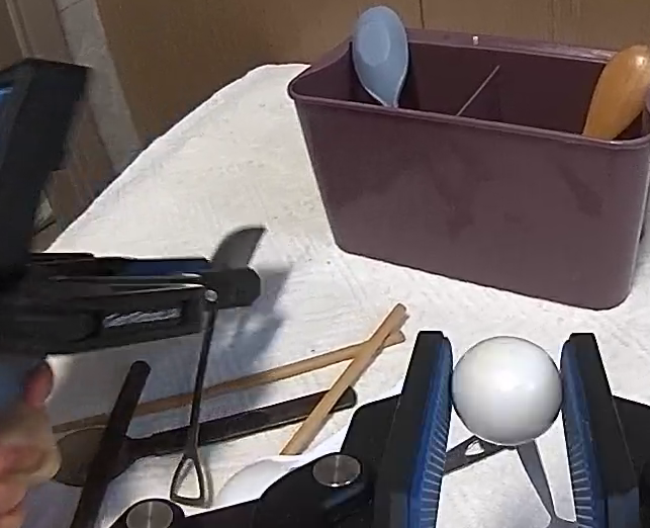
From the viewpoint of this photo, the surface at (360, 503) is 8.0 cm away.
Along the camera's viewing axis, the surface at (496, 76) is 31.5 cm out.
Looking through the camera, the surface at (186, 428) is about 30.3 cm away.
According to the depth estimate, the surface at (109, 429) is 30.6 cm from the camera.
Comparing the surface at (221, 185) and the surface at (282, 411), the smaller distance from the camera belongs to the surface at (282, 411).
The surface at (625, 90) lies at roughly 26.7 cm from the camera.
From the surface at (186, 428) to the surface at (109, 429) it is 4.4 cm.
